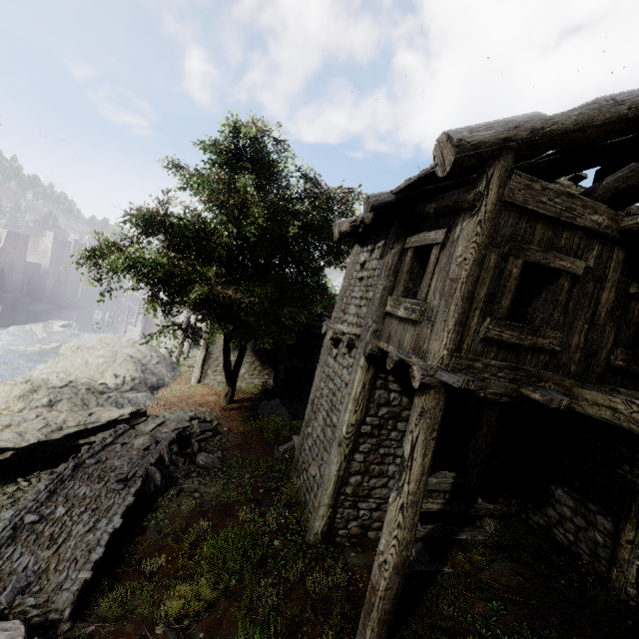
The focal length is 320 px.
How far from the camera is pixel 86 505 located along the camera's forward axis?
23.2ft

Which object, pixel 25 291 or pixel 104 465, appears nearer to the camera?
pixel 104 465

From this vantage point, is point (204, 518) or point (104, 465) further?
point (104, 465)

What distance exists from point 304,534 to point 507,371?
5514 millimetres

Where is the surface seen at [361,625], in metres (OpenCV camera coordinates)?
(0.62, 4.46, 4.65)

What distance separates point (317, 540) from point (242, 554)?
61.2 inches

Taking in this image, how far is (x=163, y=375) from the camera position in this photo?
69.2ft

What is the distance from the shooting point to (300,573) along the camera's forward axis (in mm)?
5980

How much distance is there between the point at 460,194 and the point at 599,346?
3313 millimetres

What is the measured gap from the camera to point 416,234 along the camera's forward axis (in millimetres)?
6250

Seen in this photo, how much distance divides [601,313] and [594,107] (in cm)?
299

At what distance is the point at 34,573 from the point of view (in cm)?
543

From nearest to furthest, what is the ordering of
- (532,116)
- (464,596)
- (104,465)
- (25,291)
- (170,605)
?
(532,116) < (170,605) < (464,596) < (104,465) < (25,291)

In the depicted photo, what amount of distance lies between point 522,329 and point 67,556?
28.8ft

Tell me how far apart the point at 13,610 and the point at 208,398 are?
43.0ft

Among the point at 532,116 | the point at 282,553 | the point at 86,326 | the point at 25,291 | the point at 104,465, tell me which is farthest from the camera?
the point at 25,291

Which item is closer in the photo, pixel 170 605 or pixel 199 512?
pixel 170 605

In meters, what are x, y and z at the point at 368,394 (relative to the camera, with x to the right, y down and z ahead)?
(1.03, 1.58, 6.69)

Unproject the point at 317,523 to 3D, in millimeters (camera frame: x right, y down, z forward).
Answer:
(-53, 4304, 6734)

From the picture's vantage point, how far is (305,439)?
9.23 meters

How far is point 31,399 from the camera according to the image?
38.2 ft

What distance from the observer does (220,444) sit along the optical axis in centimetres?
1205

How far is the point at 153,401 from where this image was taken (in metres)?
16.7
